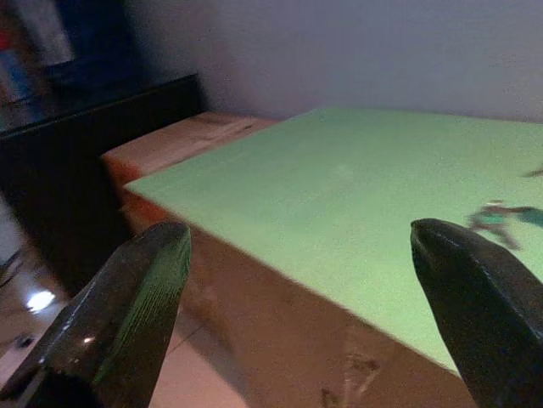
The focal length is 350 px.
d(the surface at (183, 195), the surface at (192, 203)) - 3 cm
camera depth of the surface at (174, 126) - 88 cm
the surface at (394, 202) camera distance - 36 cm
